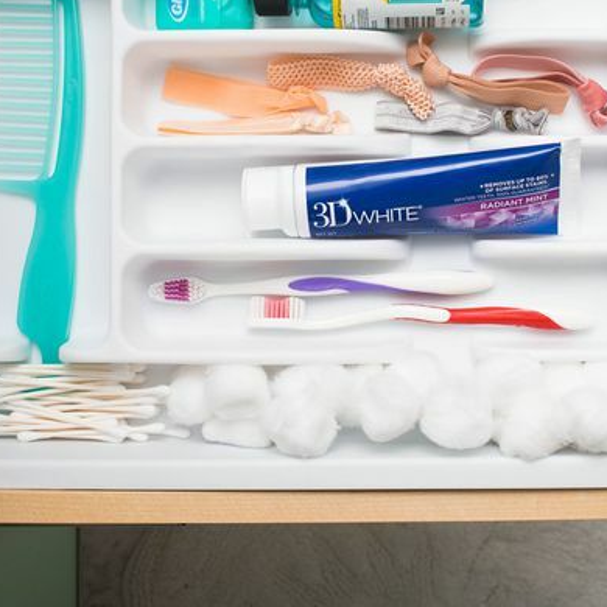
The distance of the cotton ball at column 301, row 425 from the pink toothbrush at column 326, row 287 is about 8.2 cm.
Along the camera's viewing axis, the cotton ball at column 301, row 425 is 52.8 cm out.
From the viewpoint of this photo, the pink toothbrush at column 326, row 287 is 57.5 cm away.
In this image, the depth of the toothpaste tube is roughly 56.2 cm.
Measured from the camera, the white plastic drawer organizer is 59.6 cm away.
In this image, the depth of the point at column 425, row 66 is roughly 57.1 cm.
